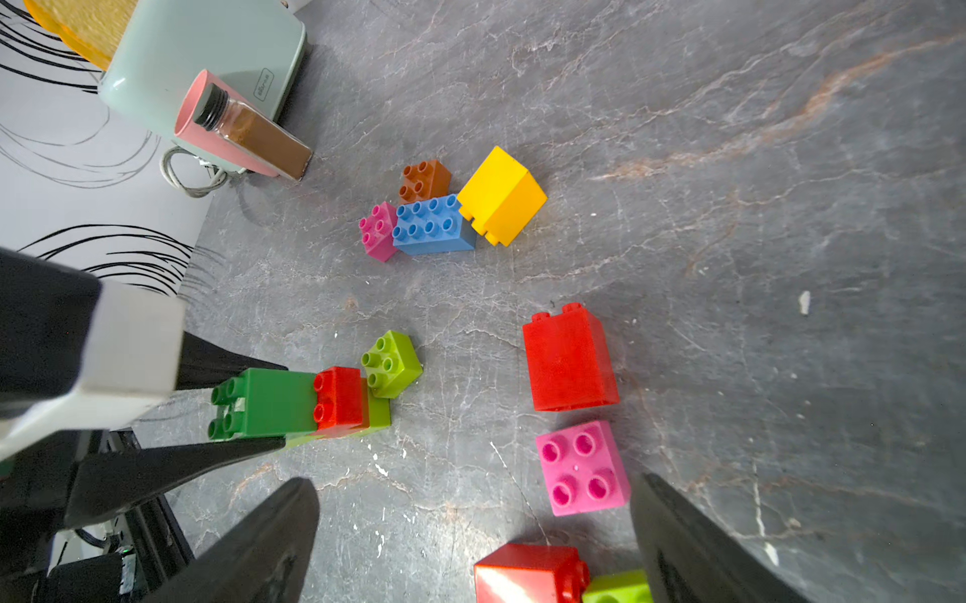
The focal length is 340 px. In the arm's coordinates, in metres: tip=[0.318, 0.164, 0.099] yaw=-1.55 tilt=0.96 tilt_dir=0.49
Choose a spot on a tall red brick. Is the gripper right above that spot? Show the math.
Tall red brick: pixel (569, 361)
Spot straight below the gripper: (561, 471)
Gap right in the picture ≈ 0.012 m
Gap up in the picture ≈ 0.044 m
Picture right, in the arm's axes = (cos(yaw), sin(yaw)) = (cos(-1.55), sin(-1.55)) = (0.021, -1.000)
Picture up, in the arm's axes = (-sin(yaw), cos(yaw)) = (1.000, 0.021)
Move = gap right × picture right + gap up × picture up = 0.012 × (0.021, -1.000) + 0.044 × (1.000, 0.021) = (0.044, -0.011) m
Goal = tip + move = (0.318, 0.164) + (0.044, -0.011) = (0.362, 0.153) m
Distance to move = √(0.044² + (-0.011)²) = 0.045 m
Lined up (within 0.02 m)? 0.045 ≥ 0.02, so no
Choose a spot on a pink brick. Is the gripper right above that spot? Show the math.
Pink brick: pixel (579, 467)
Spot straight below the gripper: (561, 471)
Gap right in the picture ≈ 0.008 m
Gap up in the picture ≈ 0.002 m
Picture right, in the arm's axes = (cos(yaw), sin(yaw)) = (cos(-1.55), sin(-1.55)) = (0.021, -1.000)
Picture up, in the arm's axes = (-sin(yaw), cos(yaw)) = (1.000, 0.021)
Move = gap right × picture right + gap up × picture up = 0.008 × (0.021, -1.000) + 0.002 × (1.000, 0.021) = (0.002, -0.008) m
Goal = tip + move = (0.318, 0.164) + (0.002, -0.008) = (0.320, 0.156) m
Distance to move = √(0.002² + (-0.008)²) = 0.008 m
Lined up (within 0.02 m)? 0.008 < 0.02, so yes
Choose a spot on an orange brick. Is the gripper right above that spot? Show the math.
Orange brick: pixel (424, 181)
Spot straight below the gripper: (561, 471)
Gap right in the picture ≈ -0.087 m
Gap up in the picture ≈ 0.181 m
Picture right, in the arm's axes = (cos(yaw), sin(yaw)) = (cos(-1.55), sin(-1.55)) = (0.021, -1.000)
Picture up, in the arm's axes = (-sin(yaw), cos(yaw)) = (1.000, 0.021)
Move = gap right × picture right + gap up × picture up = -0.087 × (0.021, -1.000) + 0.181 × (1.000, 0.021) = (0.179, 0.091) m
Goal = tip + move = (0.318, 0.164) + (0.179, 0.091) = (0.497, 0.255) m
Distance to move = √(0.179² + 0.091²) = 0.201 m
Lined up (within 0.02 m)? 0.201 ≥ 0.02, so no
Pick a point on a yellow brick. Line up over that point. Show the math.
Yellow brick: pixel (503, 196)
Spot straight below the gripper: (561, 471)
Gap right in the picture ≈ -0.016 m
Gap up in the picture ≈ 0.134 m
Picture right, in the arm's axes = (cos(yaw), sin(yaw)) = (cos(-1.55), sin(-1.55)) = (0.021, -1.000)
Picture up, in the arm's axes = (-sin(yaw), cos(yaw)) = (1.000, 0.021)
Move = gap right × picture right + gap up × picture up = -0.016 × (0.021, -1.000) + 0.134 × (1.000, 0.021) = (0.134, 0.019) m
Goal = tip + move = (0.318, 0.164) + (0.134, 0.019) = (0.452, 0.183) m
Distance to move = √(0.134² + 0.019²) = 0.135 m
Lined up to begin with (within 0.02 m)? 0.135 ≥ 0.02, so no
